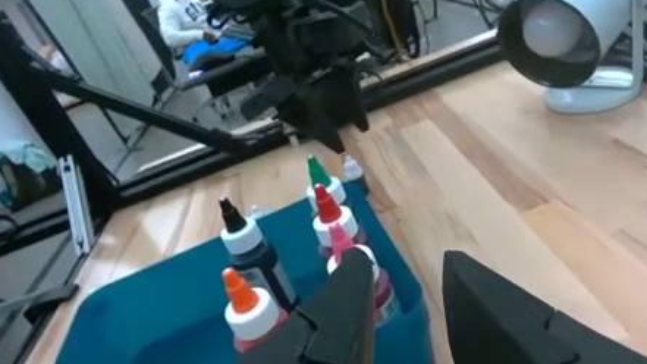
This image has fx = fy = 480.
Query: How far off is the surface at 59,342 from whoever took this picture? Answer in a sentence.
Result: The depth is 19.6 inches.
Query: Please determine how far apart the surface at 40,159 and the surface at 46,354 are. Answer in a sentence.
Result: My estimate is 151.1 inches.
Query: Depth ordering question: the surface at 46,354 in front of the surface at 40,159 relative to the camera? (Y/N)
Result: Y
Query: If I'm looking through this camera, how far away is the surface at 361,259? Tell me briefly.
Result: 4.0 inches or so.
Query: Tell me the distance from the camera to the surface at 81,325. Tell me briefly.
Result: Looks like 14.9 inches.
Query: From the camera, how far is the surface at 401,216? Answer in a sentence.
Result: It's roughly 18.3 inches from the lens.
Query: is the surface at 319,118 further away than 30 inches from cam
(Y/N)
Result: N
